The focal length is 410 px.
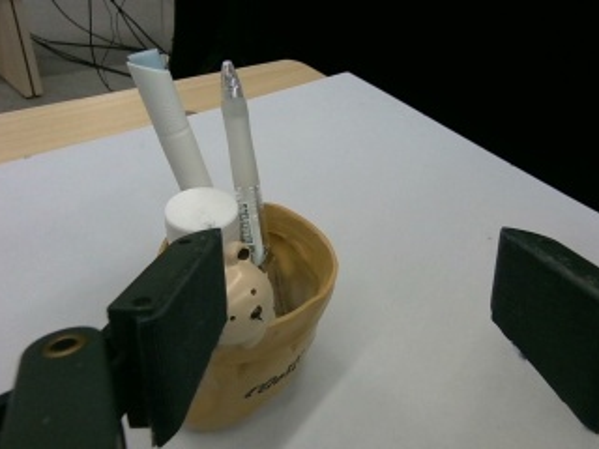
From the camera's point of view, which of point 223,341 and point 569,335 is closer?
point 569,335

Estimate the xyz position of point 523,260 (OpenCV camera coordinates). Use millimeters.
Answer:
(49, 8, 85)

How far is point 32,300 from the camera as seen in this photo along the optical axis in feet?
0.742

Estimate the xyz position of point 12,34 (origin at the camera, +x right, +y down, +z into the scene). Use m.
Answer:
(-0.976, -0.649, 1.452)

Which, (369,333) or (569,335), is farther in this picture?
(369,333)

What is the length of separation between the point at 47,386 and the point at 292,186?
29.8 cm

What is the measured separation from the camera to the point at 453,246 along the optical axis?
33.0cm

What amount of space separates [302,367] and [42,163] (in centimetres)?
23.8

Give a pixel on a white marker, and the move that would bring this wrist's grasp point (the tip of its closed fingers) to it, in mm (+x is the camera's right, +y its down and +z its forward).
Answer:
(169, 120), offset (-65, -46, 39)

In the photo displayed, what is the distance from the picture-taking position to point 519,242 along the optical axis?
8.7cm

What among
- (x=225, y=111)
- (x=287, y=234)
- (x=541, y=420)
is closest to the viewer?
(x=225, y=111)

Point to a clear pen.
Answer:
(242,156)

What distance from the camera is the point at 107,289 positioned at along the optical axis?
0.240 meters

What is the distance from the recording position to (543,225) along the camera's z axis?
378 mm

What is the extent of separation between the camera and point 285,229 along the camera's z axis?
20.1 cm

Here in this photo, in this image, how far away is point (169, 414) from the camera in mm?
70

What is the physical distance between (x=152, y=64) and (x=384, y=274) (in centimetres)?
20.6

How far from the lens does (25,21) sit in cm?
144.4

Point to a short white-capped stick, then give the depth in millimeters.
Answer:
[201,214], 143 millimeters

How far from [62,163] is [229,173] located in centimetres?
12.0
